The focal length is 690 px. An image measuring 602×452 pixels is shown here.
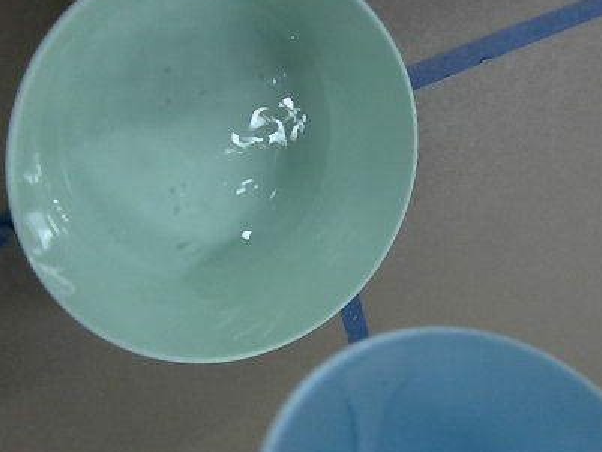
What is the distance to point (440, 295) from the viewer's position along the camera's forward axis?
32.5 centimetres

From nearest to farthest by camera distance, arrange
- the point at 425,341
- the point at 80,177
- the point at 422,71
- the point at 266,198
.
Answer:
1. the point at 425,341
2. the point at 80,177
3. the point at 266,198
4. the point at 422,71

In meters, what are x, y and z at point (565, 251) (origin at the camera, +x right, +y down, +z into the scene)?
(0.140, 0.013, 0.356)

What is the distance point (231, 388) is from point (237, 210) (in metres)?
0.074

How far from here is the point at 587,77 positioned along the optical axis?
0.361 metres

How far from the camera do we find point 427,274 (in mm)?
322

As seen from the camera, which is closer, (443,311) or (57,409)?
(57,409)

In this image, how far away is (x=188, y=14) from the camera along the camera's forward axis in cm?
25.1

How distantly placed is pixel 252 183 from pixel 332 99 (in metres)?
0.044

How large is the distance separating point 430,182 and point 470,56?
6.6cm

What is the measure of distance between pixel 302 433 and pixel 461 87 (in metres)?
0.231

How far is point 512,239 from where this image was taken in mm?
343

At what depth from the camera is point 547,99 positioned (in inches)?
13.81

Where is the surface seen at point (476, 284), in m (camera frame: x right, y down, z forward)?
(0.086, 0.029, 0.334)

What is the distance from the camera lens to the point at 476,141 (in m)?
0.334

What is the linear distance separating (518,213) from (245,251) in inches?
5.99

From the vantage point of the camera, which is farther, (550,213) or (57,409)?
(550,213)

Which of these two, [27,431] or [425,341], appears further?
[27,431]

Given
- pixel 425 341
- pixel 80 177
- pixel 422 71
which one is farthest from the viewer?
pixel 422 71

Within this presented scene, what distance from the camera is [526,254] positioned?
346 mm

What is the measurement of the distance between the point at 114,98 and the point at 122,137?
1.4cm

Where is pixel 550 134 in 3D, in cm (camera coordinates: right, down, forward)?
(13.0, -4.8, 35.2)

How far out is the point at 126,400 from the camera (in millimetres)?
272
